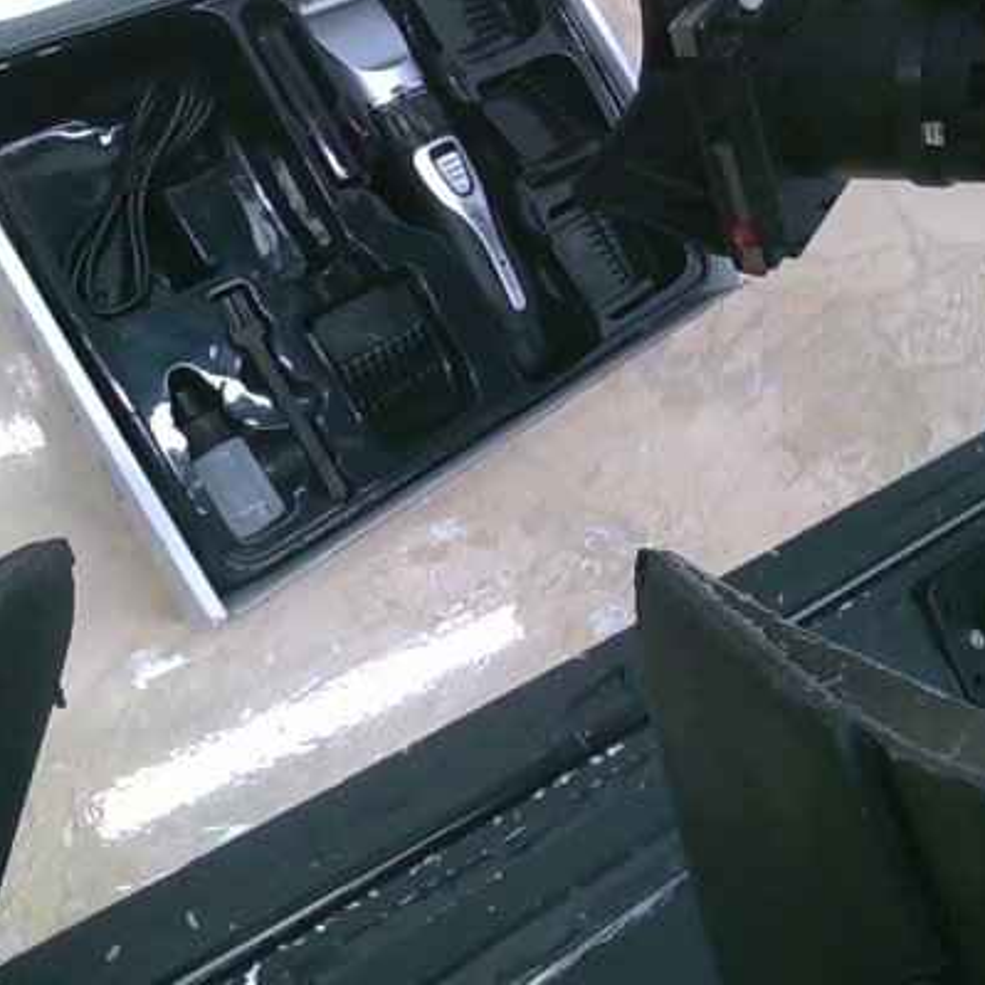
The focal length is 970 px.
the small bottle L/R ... left
